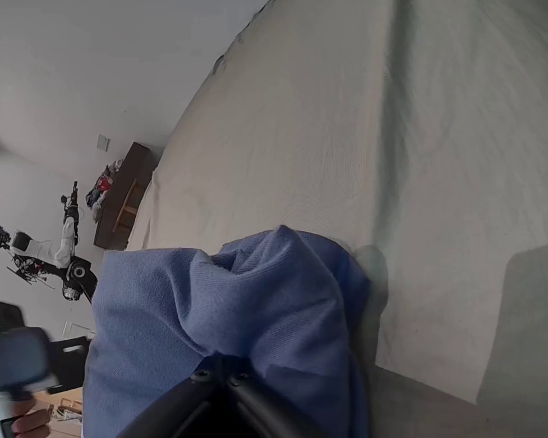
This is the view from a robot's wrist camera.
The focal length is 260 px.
dist the spot at pixel (80, 172) to the spot at pixel (77, 295)?
A. 682 cm
B. 228 cm
C. 132 cm
D. 394 cm
C
Looking at this photo, what's the depth of the spot at pixel (80, 172)?
A. 385 cm
B. 199 cm
C. 747 cm
B
Tell me: the spot at pixel (180, 259) or the spot at pixel (128, 168), which is nearer the camera?
A. the spot at pixel (180, 259)
B. the spot at pixel (128, 168)
A
How much distance separates the camera from the spot at pixel (77, 295)?
A. 22 cm
B. 40 cm
C. 74 cm
D. 134 cm
D
Judge whether the spot at pixel (281, 65) lies more than 20 cm away from the camera.
A. No
B. Yes
B
The spot at pixel (281, 65) and the spot at pixel (292, 257): distance?
A. 54 cm
B. 31 cm
B
Depth of the spot at pixel (444, 201) from the viewer?
A. 15 cm
B. 9 cm
C. 27 cm
B
Please estimate how far the spot at pixel (444, 201) lies from the spot at pixel (128, 168).
A. 270 cm
B. 192 cm
C. 379 cm
B
